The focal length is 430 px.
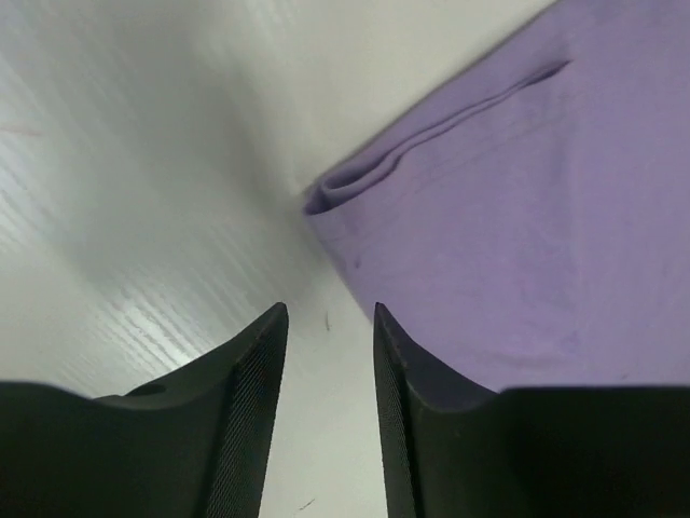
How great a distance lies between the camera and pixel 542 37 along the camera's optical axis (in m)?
0.180

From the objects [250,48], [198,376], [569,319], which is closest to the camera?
[198,376]

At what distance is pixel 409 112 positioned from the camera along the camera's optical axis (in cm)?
17.2

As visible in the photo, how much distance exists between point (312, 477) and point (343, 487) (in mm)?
31

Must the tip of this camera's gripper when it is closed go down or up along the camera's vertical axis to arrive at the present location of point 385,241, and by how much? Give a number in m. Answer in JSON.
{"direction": "up", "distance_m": 0.027}

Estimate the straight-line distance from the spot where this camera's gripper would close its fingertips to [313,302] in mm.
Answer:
48

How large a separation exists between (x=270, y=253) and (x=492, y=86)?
11.8 cm

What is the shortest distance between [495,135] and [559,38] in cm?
4.8

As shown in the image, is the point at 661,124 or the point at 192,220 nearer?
the point at 192,220

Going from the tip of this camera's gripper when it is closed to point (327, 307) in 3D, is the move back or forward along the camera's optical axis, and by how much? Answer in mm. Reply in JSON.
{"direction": "forward", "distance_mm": 51}

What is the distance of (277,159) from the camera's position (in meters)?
0.160

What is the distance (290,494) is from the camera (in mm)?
258

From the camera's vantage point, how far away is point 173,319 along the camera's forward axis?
173 millimetres

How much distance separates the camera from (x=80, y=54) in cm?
12.3

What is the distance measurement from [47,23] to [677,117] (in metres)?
0.298

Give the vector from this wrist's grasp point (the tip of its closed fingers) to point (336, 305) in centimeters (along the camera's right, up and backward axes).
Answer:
(0.2, -0.4, -5.3)

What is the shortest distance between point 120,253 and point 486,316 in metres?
0.196

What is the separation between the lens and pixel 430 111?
175 millimetres

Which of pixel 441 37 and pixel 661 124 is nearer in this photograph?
pixel 441 37

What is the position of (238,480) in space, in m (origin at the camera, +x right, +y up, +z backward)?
(-0.022, -0.044, -0.085)

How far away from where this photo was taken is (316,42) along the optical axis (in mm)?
146

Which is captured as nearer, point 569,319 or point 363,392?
point 363,392

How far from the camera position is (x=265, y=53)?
0.142 metres

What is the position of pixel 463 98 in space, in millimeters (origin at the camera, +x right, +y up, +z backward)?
(50, 69, -178)

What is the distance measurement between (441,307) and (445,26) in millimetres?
135

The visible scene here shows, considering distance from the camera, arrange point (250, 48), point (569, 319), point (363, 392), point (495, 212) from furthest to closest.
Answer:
point (569, 319), point (363, 392), point (495, 212), point (250, 48)

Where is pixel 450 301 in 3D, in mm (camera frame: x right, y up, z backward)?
(57, -21, -231)
